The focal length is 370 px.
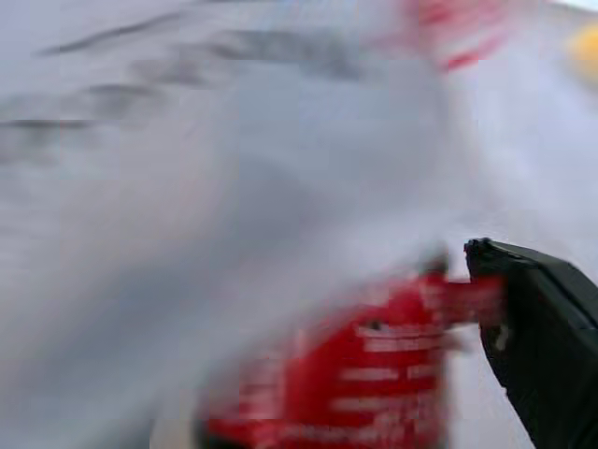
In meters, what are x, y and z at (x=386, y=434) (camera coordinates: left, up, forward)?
(-0.019, -0.043, 0.075)

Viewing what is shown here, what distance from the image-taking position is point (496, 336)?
79mm

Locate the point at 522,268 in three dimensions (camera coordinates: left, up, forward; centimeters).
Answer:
(-4.5, -0.9, 7.2)

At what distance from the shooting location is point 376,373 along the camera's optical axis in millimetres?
74

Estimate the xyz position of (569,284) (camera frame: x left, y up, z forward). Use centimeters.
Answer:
(-5.0, -1.1, 6.7)

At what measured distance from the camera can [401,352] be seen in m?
0.08

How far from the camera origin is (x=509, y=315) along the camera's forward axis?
76mm

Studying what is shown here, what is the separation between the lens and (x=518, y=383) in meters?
0.07

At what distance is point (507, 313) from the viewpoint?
3.00 inches

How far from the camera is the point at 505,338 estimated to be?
0.254 feet

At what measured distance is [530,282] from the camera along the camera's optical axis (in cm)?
6.9

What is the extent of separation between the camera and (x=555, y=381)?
6.4 cm
